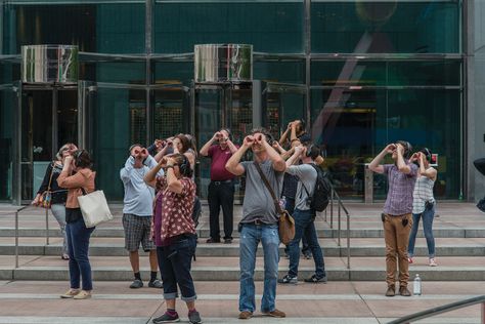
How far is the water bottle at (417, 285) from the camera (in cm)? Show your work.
Edge pixels: (417, 273), (417, 295)
Actual size ≈ 28.8 cm
Apparent size = 295 − 273 = 22 px
Focal length ≈ 840 px
Depth = focal length × actual size ÷ apparent size = 840 × 28.8 ÷ 22 = 1099.6 cm
